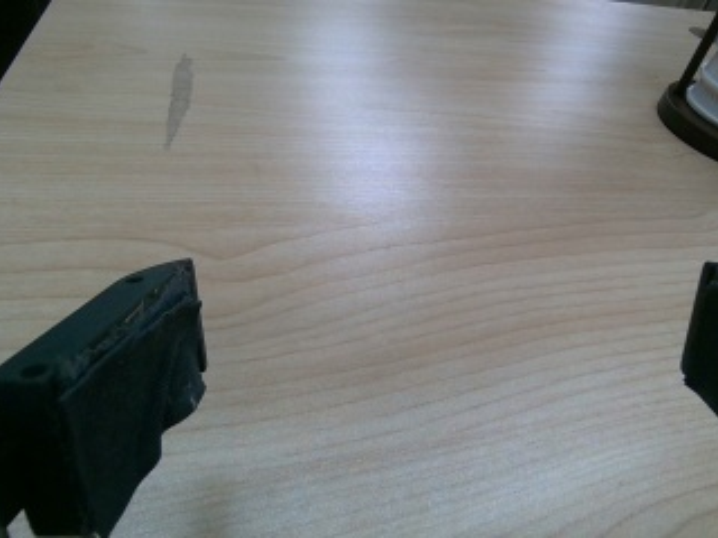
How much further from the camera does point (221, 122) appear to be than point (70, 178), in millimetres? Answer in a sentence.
Taking point (70, 178) as the reference, point (221, 122) is farther away by 40 mm.
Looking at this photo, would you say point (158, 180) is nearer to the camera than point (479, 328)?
no
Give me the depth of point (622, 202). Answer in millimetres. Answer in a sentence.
Point (622, 202) appears at a camera distance of 219 mm.
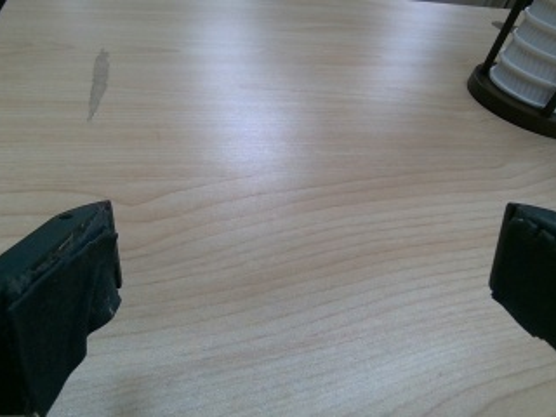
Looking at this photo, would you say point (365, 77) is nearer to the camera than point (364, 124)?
no
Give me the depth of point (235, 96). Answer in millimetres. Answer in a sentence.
Point (235, 96) appears at a camera distance of 244 mm.
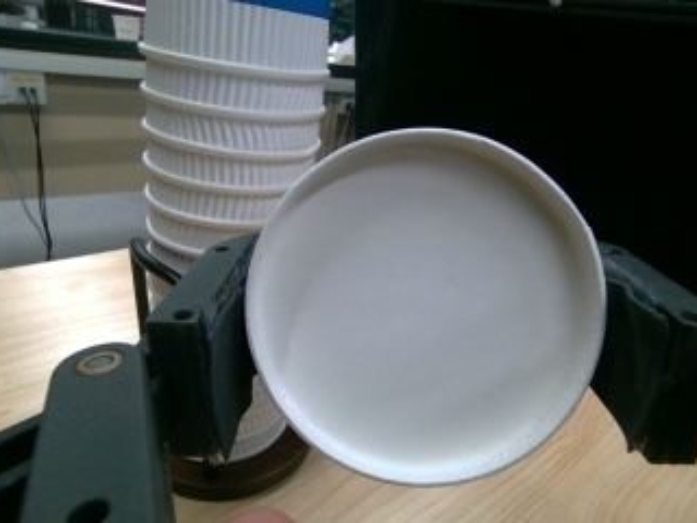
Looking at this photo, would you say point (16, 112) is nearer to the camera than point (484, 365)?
no
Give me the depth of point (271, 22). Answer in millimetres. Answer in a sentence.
Point (271, 22) appears at a camera distance of 172 mm.
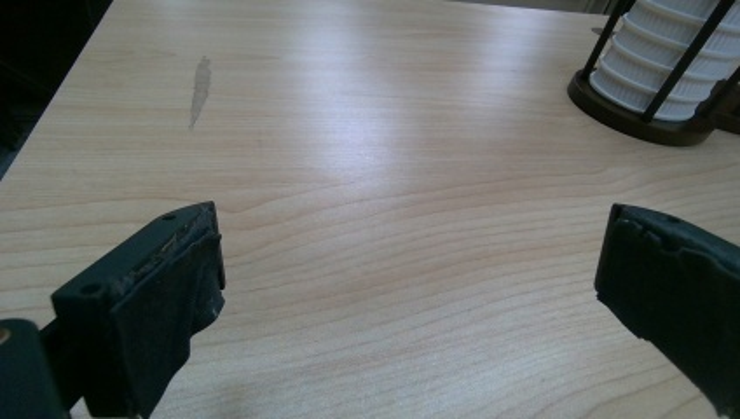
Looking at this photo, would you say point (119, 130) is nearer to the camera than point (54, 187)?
no
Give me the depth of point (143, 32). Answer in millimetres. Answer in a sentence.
Point (143, 32) appears at a camera distance of 280 mm.
